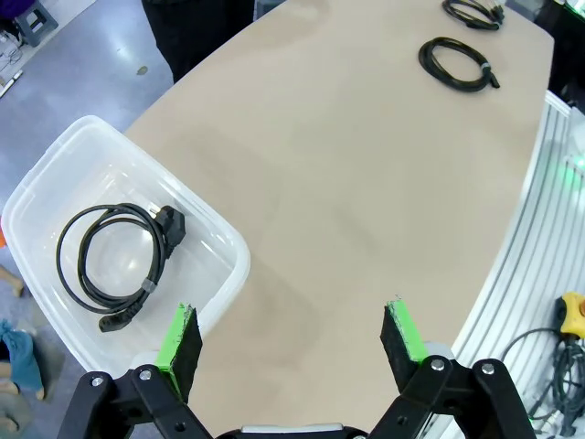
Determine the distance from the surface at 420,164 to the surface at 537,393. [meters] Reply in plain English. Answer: The vector from the surface at 420,164 to the surface at 537,393 has a length of 0.504 m.
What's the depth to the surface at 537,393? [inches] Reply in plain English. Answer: The surface at 537,393 has a depth from the camera of 17.9 in.
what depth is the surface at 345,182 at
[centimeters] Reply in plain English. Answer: Looking through the camera, the surface at 345,182 is about 45.5 cm away.
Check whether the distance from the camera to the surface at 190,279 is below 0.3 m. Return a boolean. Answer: False
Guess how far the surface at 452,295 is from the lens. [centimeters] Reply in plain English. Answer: The z-distance from the camera to the surface at 452,295 is 39.3 cm.
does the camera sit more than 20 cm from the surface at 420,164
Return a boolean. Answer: True
